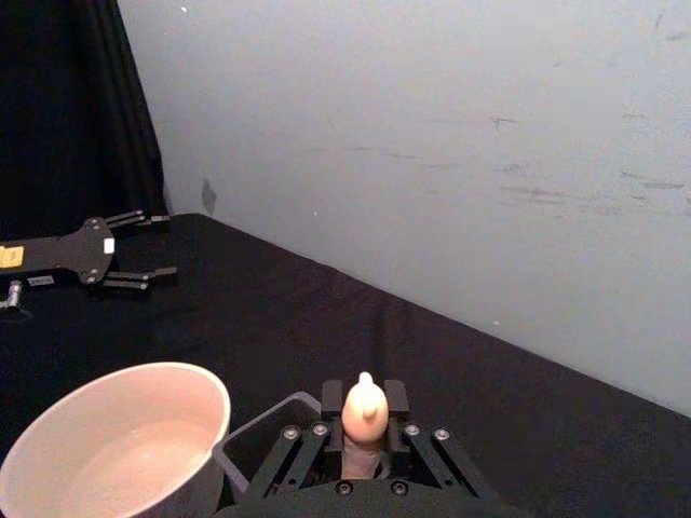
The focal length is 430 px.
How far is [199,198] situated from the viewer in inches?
35.19

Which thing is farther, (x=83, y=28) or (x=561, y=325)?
(x=83, y=28)

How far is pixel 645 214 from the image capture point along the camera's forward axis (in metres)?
0.317

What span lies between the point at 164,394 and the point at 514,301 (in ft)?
1.082

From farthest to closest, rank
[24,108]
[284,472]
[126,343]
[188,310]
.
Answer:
[24,108] → [188,310] → [126,343] → [284,472]

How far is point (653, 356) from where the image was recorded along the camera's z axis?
1.134ft

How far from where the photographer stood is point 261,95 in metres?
0.614

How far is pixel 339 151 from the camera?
53.7 centimetres

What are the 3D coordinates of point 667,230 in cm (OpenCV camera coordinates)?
(23.9, -2.1, 31.0)

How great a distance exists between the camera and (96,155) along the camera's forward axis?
3.039 ft

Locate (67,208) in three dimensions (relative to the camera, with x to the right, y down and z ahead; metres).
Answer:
(-0.597, -0.109, 0.911)

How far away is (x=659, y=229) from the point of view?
0.313m

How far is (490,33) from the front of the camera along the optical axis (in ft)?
1.161

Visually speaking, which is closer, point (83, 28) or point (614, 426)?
point (614, 426)

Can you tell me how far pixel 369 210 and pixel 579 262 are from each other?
24.8cm

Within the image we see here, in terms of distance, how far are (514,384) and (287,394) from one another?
208 millimetres

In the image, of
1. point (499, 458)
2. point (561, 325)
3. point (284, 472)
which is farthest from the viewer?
point (561, 325)

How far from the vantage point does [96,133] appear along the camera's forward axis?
91.6cm

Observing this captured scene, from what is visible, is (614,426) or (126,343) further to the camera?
(126,343)

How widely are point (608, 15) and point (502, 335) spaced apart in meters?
0.294

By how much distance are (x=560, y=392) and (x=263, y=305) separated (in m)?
0.340

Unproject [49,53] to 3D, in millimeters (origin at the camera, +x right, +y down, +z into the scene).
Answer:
(-576, -403, 824)

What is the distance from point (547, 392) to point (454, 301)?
0.469ft
